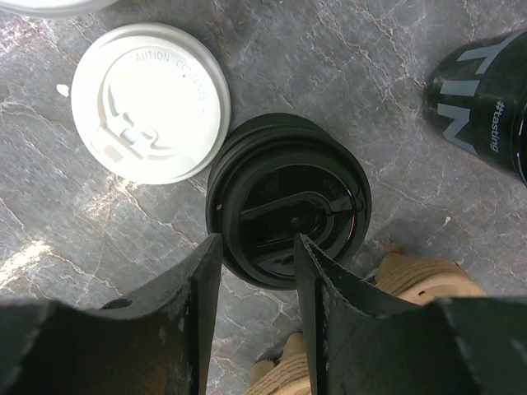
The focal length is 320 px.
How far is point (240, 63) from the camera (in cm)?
19.4
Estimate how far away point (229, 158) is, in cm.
15.7
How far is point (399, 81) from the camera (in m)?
0.212
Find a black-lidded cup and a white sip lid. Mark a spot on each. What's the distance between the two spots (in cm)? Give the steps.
Black-lidded cup: pixel (476, 90), depth ≈ 16.1 cm
White sip lid: pixel (151, 100), depth ≈ 17.4 cm
Gap across the image ≈ 16.8 cm
Depth gap = 17.4 - 16.1 = 1.3 cm
Total distance = √(gap across the image² + depth gap²) = √(16.8² + 1.3²) = 16.9 cm
